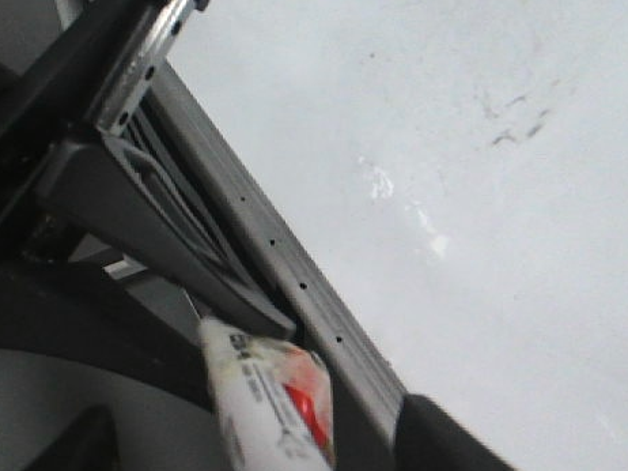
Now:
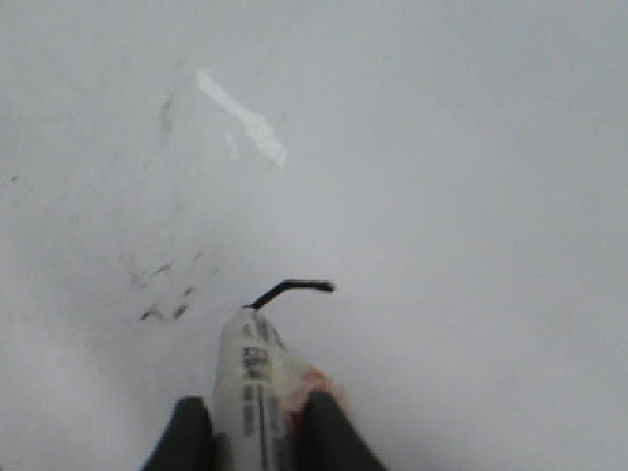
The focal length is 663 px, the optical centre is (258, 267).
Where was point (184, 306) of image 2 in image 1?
[539, 126]
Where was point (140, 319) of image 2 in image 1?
[492, 144]
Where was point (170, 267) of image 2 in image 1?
[526, 96]
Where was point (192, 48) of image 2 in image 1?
out of view
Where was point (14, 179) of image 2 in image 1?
[372, 55]
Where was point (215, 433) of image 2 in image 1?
on the gripper
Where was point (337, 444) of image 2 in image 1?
on the gripper
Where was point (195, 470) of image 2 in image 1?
on the gripper
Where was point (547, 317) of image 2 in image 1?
out of view
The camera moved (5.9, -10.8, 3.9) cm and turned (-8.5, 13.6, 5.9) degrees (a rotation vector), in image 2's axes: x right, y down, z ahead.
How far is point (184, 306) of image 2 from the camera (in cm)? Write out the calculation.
In image 1: (539, 126)
Lens distortion: small
Without the rotation = (539, 126) rotated by (8.5, -13.6, -5.9) degrees = (355, 12)
Parallax in y = 12 - 306 = -294 px
Pixels from centre = 12 - 267 = -255 px
Depth = (focal length · move down - pixels from centre · move ahead) / parallax = (663 · (-10.8) - (-255) · 3.9) / (-294) = (-7160.4 - (-994.5)) / (-294) = -6165.9 / (-294) = 21.0 cm
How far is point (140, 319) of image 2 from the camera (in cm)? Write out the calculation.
In image 1: (492, 144)
Lens distortion: small
Without the rotation = (492, 144) rotated by (8.5, -13.6, -5.9) degrees = (313, 32)
Parallax in y = 32 - 319 = -287 px
Pixels from centre = 32 - 267 = -235 px
Depth = (focal length · move down - pixels from centre · move ahead) / parallax = (663 · (-10.8) - (-235) · 3.9) / (-287) = (-7160.4 - (-916.5)) / (-287) = -6243.9 / (-287) = 21.8 cm
